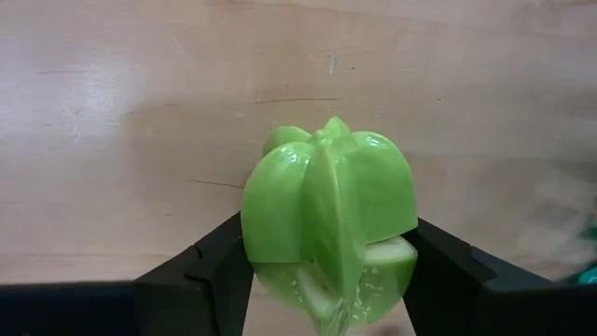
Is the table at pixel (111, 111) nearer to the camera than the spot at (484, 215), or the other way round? The table at pixel (111, 111)
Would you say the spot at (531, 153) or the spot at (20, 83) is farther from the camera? The spot at (531, 153)
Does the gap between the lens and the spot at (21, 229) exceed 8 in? No
